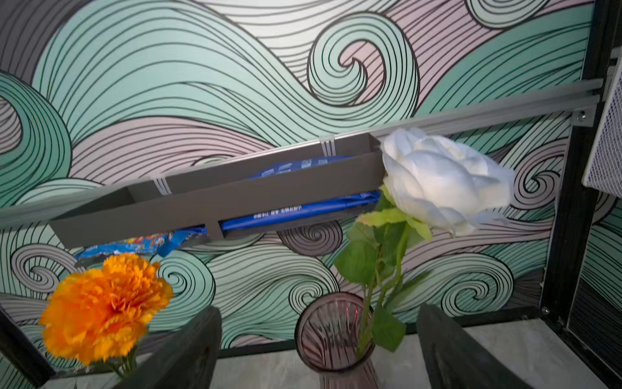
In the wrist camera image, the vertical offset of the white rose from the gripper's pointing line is 32 millimetres up.
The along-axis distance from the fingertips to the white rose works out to 62 millimetres.
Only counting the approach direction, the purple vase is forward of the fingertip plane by 124 millimetres.
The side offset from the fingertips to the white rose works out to 78 millimetres to the right.
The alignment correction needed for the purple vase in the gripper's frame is 16 millimetres to the right and 189 millimetres down.
